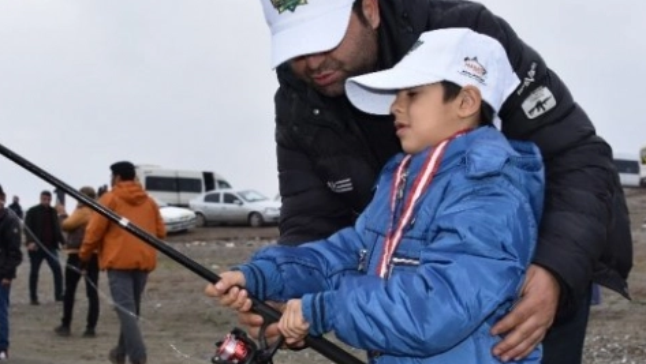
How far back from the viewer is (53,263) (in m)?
16.9

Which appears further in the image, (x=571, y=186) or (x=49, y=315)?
(x=49, y=315)

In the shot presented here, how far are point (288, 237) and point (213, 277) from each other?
1.48ft

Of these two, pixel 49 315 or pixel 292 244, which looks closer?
pixel 292 244

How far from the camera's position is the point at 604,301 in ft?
44.2

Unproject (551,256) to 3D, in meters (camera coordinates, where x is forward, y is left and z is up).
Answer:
(3.00, -0.68, -0.22)

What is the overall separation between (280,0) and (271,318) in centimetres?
107

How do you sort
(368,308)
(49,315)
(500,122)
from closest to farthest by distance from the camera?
(368,308) < (500,122) < (49,315)

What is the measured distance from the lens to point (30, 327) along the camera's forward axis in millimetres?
14584

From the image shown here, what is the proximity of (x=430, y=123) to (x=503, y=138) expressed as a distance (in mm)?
222

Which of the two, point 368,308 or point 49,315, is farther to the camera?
point 49,315

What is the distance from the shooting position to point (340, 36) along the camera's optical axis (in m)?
3.34

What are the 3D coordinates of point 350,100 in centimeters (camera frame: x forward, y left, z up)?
(340, -9, 27)

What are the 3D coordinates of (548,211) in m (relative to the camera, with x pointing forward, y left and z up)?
(3.11, -0.69, -0.09)

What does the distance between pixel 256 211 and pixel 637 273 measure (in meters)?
19.8

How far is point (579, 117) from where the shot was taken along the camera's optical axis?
3.35 metres

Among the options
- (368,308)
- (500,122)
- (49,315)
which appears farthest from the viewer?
(49,315)

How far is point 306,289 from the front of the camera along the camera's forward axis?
333 cm

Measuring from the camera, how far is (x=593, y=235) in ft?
10.2

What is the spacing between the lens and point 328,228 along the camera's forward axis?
379cm

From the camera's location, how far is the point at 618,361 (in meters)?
9.67

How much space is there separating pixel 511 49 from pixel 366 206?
733 millimetres

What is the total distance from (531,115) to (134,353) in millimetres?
7870
